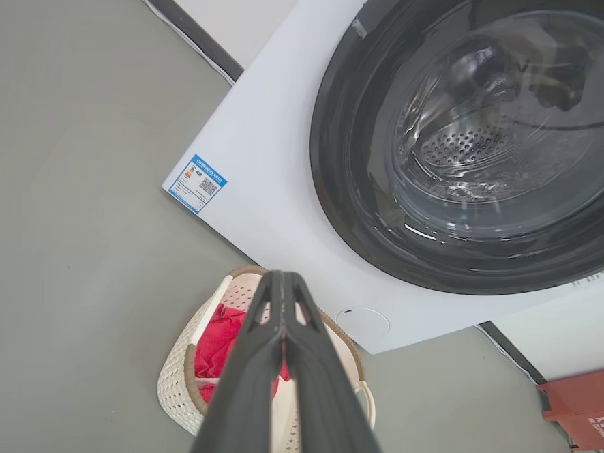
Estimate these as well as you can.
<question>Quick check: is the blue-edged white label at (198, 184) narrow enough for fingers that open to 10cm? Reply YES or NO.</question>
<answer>YES</answer>
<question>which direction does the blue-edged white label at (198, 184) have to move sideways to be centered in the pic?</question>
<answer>right</answer>
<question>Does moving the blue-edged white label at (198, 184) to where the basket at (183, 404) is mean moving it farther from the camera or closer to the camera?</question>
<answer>closer</answer>
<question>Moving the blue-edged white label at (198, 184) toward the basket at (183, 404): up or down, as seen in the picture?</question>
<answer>down</answer>
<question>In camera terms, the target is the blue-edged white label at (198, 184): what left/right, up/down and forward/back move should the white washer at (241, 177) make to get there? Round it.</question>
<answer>left: 8cm; down: 1cm; forward: 4cm</answer>
